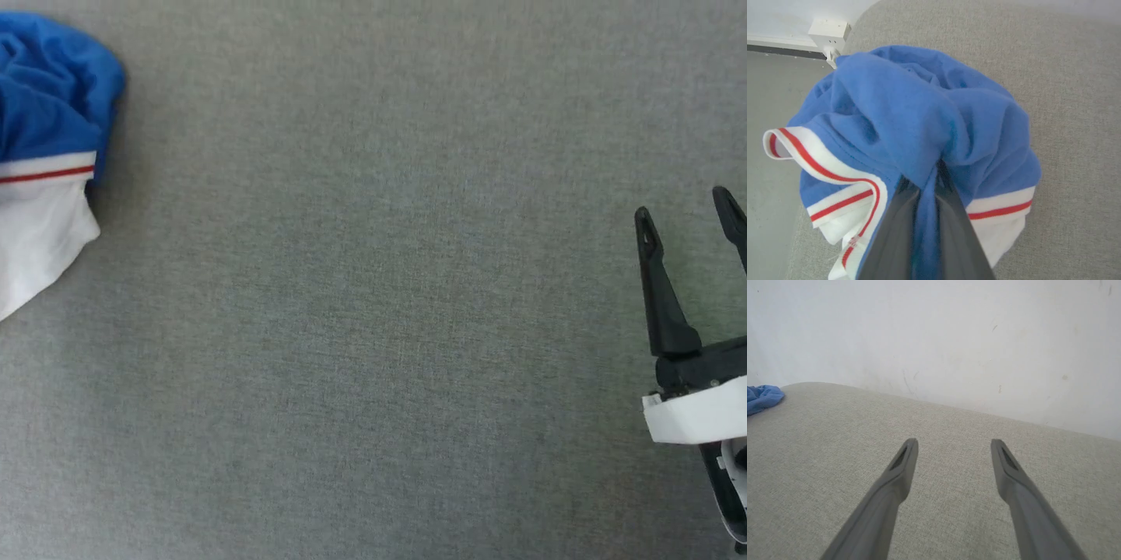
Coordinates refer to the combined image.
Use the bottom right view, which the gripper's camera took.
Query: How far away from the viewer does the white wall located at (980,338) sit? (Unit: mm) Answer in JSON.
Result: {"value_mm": 384}
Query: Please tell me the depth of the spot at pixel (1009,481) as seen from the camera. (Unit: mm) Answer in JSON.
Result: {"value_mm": 77}
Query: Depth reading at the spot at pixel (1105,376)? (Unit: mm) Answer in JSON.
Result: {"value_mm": 310}
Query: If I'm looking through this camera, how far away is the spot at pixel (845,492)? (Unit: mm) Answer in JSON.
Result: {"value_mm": 187}
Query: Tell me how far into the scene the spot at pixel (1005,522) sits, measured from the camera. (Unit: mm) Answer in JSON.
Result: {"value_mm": 151}
